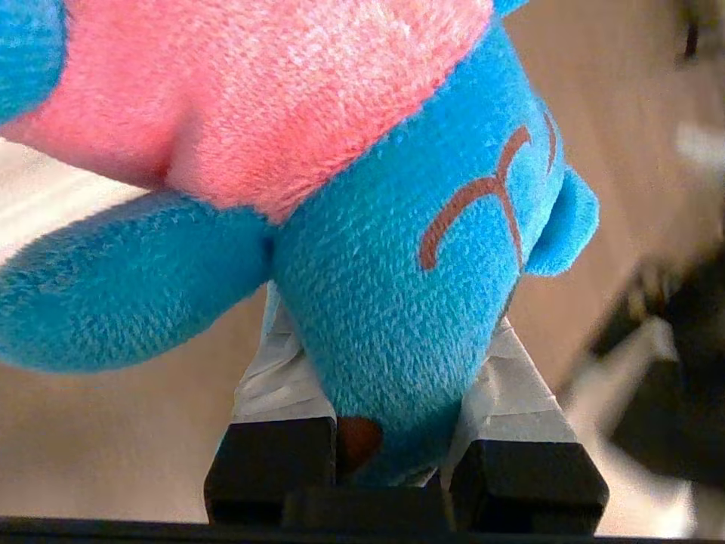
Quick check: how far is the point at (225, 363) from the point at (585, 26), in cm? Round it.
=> 149
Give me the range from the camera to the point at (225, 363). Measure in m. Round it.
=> 0.75
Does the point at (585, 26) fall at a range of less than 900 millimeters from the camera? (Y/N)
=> N
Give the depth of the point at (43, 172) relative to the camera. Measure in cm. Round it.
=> 57
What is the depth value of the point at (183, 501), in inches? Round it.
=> 27
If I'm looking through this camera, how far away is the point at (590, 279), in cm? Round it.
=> 112
